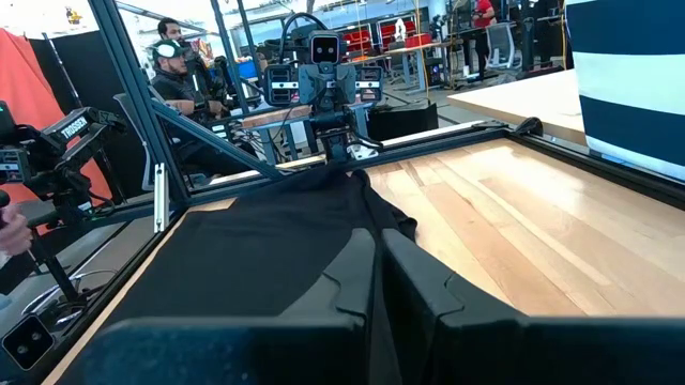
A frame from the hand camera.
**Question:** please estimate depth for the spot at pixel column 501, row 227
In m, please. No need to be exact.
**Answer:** 0.44

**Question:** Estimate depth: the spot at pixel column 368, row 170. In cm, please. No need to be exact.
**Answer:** 74

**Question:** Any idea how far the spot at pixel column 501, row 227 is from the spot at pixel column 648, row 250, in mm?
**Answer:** 140

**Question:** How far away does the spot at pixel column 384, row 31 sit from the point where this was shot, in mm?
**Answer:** 4618

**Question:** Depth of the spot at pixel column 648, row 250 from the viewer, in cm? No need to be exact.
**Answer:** 34

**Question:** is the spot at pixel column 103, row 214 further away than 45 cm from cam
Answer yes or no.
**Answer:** yes

